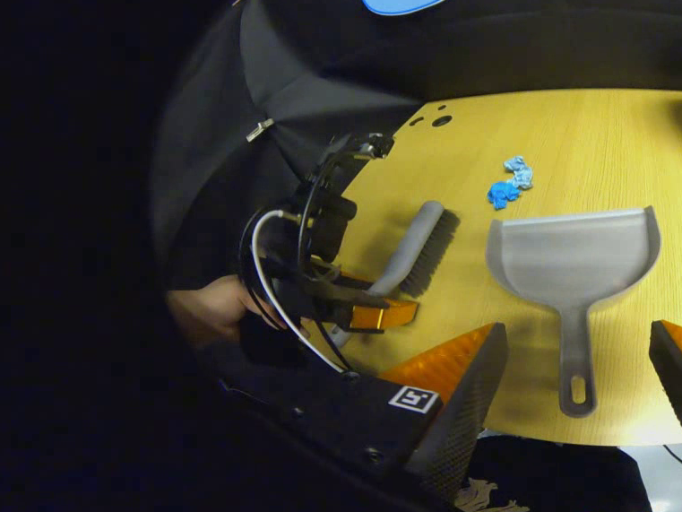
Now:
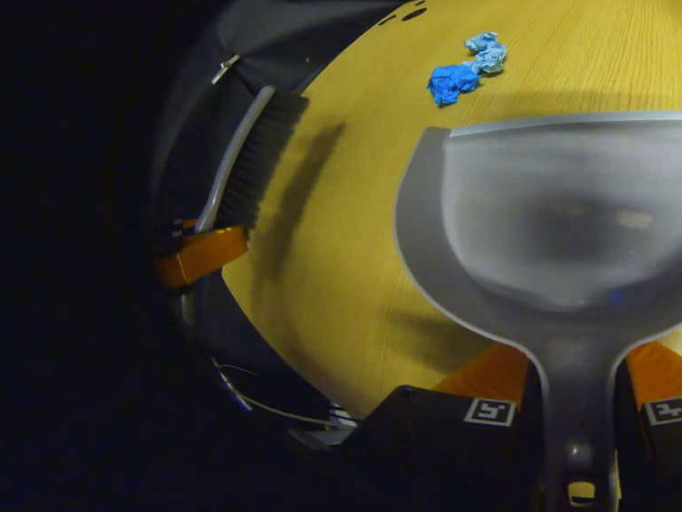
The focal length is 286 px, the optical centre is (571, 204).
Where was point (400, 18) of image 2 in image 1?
[429, 122]
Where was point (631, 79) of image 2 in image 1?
[608, 188]
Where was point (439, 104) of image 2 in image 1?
[496, 208]
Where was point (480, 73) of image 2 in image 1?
[519, 189]
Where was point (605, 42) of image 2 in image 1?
[591, 162]
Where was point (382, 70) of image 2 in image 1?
[435, 173]
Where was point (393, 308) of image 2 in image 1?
[483, 323]
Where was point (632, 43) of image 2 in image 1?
[607, 161]
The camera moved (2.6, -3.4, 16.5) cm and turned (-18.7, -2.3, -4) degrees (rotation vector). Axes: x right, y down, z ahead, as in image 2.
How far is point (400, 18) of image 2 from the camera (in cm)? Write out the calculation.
In image 1: (429, 122)
Lens distortion: too large to triangulate
Estimated depth ≈ 35.5 cm
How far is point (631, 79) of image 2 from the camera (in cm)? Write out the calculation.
In image 1: (608, 188)
Lens distortion: too large to triangulate
Estimated depth ≈ 21.3 cm
